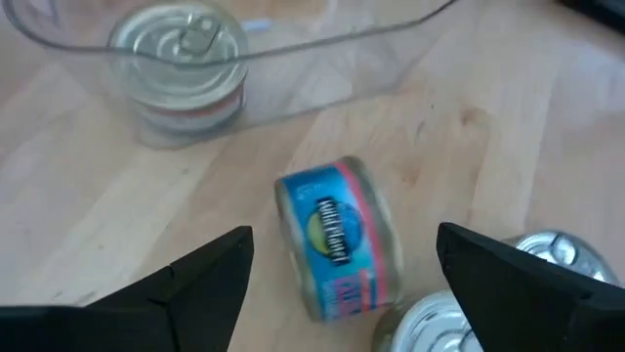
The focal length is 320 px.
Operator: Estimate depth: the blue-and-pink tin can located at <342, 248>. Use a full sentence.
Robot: The z-distance from the camera to the blue-and-pink tin can located at <342, 248> is 13.6 cm.
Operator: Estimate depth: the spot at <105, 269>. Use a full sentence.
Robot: The z-distance from the camera to the spot at <105, 269> is 18.6 cm.
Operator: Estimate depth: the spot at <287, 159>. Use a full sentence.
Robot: The z-distance from the camera to the spot at <287, 159> is 23.2 cm.
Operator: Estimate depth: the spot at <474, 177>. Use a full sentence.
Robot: The z-distance from the camera to the spot at <474, 177> is 25.6 cm.
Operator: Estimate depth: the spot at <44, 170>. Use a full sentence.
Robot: The z-distance from the camera to the spot at <44, 170> is 20.0 cm.
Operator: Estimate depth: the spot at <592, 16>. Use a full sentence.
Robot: The z-distance from the camera to the spot at <592, 16> is 35.7 cm.
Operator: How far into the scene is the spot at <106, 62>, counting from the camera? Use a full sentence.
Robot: In camera coordinates, the spot at <106, 62> has a depth of 23.5 cm.
